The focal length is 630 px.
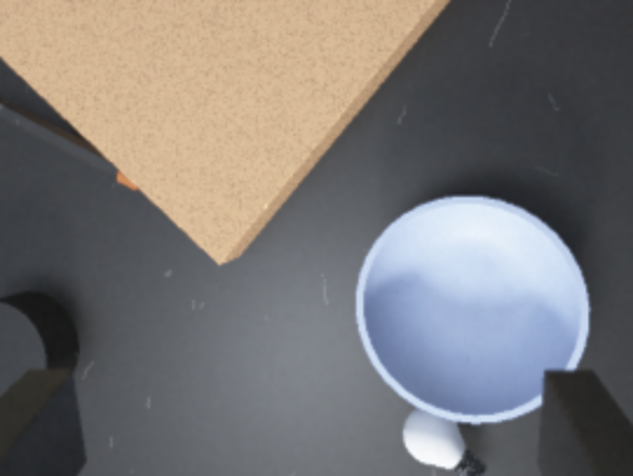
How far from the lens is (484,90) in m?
0.27

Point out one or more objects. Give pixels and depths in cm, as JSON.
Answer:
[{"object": "bowl", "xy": [472, 308], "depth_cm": 28.1}, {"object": "cylinder", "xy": [10, 343], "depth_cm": 32.4}, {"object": "bulb", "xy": [441, 444], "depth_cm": 27.4}, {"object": "pencil", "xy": [52, 134], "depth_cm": 32.2}]

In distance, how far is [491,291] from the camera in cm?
27.8

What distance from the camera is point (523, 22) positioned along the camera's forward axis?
10.36 inches

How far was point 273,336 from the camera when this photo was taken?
313mm

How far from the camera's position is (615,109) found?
0.847ft

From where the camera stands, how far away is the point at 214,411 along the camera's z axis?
0.33 m

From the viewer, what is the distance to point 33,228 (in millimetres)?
343
